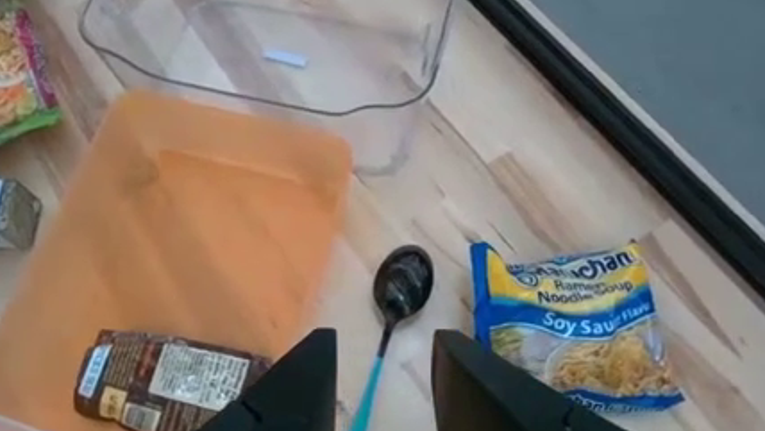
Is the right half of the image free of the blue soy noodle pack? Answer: No.
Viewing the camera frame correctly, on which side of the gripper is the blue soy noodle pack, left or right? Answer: Right.
